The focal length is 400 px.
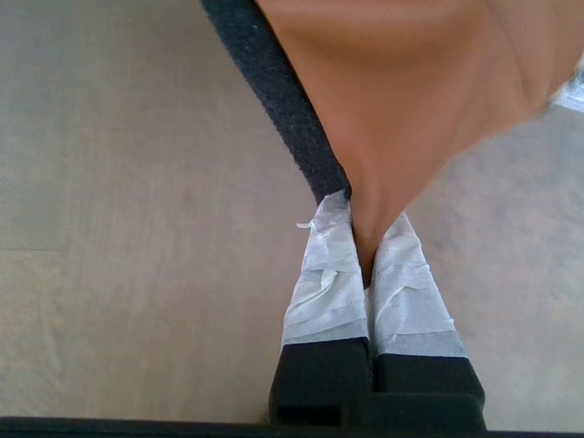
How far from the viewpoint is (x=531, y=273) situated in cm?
56.6

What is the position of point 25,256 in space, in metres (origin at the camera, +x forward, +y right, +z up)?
(0.340, -0.216, -0.031)

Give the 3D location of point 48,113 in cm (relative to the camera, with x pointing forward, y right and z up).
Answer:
(31.6, -18.3, 8.0)

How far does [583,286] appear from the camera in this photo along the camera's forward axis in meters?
0.618

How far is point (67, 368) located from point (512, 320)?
1.906ft

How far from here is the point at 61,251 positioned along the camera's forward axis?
0.348 m

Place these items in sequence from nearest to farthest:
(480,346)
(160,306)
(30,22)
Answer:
1. (30,22)
2. (160,306)
3. (480,346)

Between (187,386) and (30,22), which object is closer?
(30,22)

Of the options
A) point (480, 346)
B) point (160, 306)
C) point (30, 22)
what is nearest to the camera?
point (30, 22)

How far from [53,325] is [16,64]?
0.704 ft

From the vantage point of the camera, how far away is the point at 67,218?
342 mm

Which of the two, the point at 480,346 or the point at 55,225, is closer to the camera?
the point at 55,225

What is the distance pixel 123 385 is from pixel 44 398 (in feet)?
0.216

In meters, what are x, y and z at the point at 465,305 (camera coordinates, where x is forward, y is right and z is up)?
(0.537, 0.241, -0.120)

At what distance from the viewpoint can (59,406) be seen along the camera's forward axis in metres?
0.389

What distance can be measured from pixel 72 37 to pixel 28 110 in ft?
0.206

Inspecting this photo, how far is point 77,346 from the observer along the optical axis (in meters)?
0.377

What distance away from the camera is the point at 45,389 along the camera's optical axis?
0.379 m

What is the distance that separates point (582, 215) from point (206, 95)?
56.0cm

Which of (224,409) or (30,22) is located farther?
(224,409)

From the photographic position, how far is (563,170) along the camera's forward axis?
0.524 metres

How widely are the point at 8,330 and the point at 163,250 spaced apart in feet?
0.458

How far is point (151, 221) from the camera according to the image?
36.7 cm
